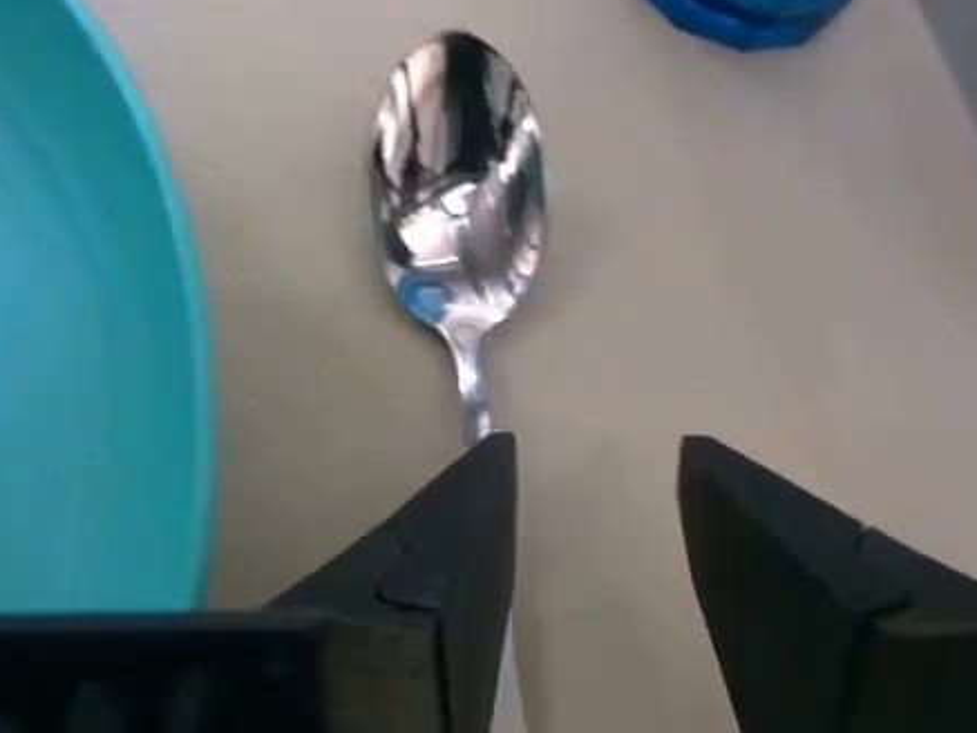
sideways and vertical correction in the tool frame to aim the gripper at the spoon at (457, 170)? left by 2.4 centimeters / up by 4.0 centimeters
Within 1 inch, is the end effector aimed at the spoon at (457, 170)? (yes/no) no
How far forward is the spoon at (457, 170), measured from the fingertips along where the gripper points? about 3.2 centimeters
